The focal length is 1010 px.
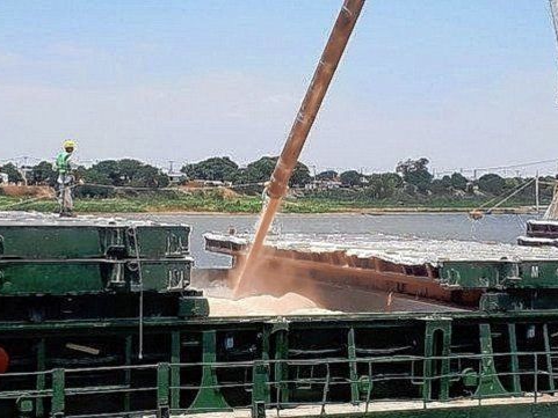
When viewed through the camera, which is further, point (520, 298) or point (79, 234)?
point (520, 298)

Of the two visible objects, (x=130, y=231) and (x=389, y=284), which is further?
(x=389, y=284)

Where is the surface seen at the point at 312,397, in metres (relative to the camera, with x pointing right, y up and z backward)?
(0.43, -2.44, -13.04)

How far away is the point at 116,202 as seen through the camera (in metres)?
62.0

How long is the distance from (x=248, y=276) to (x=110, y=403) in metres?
7.00

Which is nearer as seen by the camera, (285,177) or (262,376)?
(262,376)

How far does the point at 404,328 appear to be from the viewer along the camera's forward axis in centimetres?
1337

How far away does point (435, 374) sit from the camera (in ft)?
43.8

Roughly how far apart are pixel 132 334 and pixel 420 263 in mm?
4135

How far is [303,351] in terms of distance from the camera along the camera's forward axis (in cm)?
1289

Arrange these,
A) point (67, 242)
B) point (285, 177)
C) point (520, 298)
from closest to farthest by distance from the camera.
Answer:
point (67, 242), point (520, 298), point (285, 177)

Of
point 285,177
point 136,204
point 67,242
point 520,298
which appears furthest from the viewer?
point 136,204

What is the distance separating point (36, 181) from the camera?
3476cm

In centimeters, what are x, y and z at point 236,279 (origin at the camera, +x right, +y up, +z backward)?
(-81, -134, -1911)

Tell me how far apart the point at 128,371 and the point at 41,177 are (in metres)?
25.3

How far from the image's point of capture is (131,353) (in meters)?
12.0

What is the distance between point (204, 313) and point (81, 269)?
161 centimetres

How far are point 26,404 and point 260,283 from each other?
8268 mm

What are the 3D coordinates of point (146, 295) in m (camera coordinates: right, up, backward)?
(-1.54, -1.02, -11.80)

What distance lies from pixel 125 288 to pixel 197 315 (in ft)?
3.31

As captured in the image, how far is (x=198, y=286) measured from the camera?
18.9m

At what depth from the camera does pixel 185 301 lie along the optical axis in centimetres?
1193

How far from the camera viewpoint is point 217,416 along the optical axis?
11996mm
